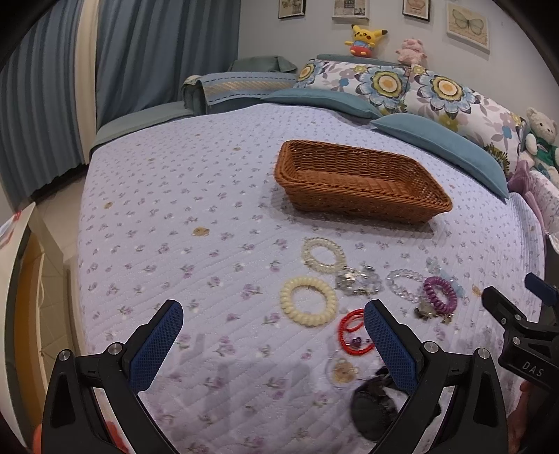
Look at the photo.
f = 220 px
estimated depth of the black watch seen at (373, 405) ... 114 mm
depth to the brown wicker basket seen at (360, 181) ... 374 mm
farther object (pixel (415, 253) | pixel (346, 413)) ... pixel (415, 253)
depth diff pixel (364, 67) - pixel (243, 176) ... 430 mm
camera range to pixel (276, 99) ... 1010 mm
pixel (403, 353) distance from viewpoint ... 64 mm
depth of pixel (389, 270) ... 236 mm
